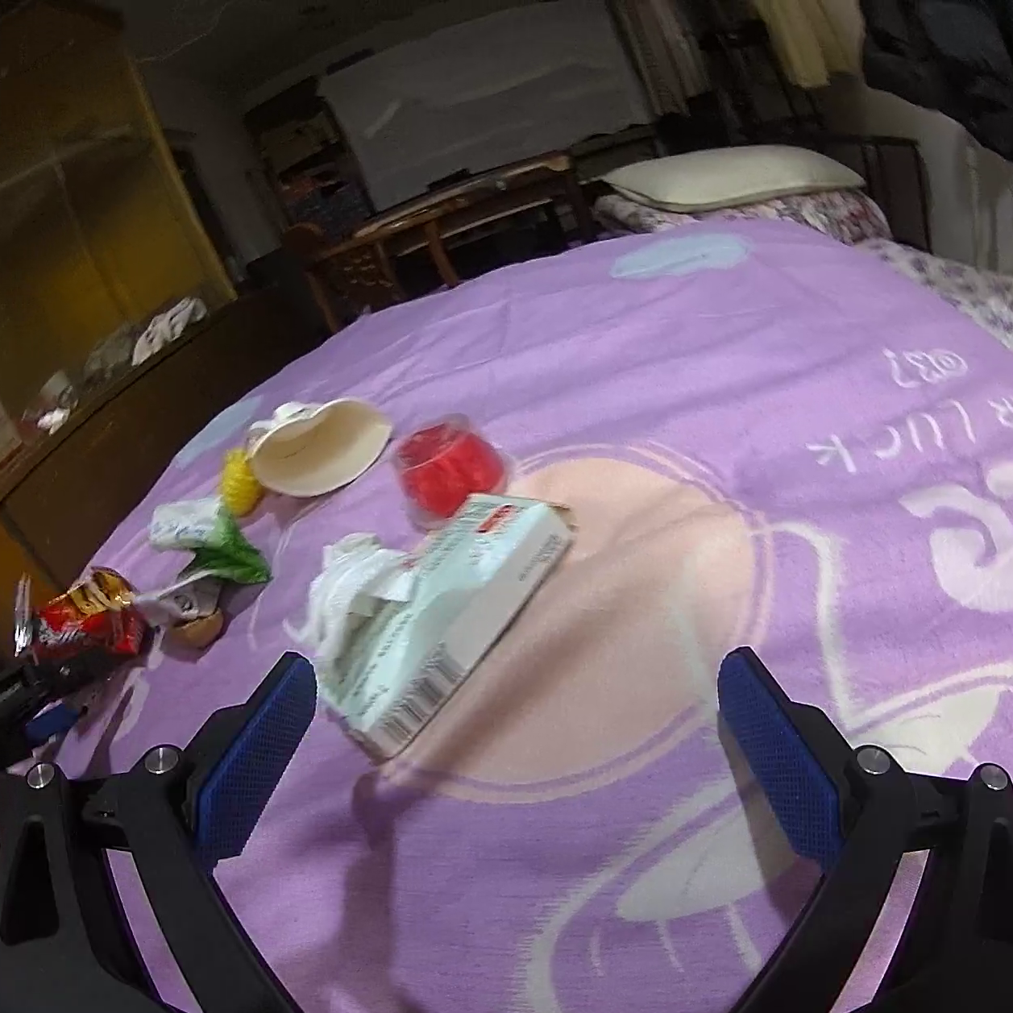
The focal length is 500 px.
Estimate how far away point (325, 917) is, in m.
0.101
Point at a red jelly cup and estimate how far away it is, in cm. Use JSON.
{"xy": [449, 467], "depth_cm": 21.7}
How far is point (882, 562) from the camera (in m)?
0.127
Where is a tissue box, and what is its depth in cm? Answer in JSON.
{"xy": [452, 612], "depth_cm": 15.4}
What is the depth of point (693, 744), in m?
0.113
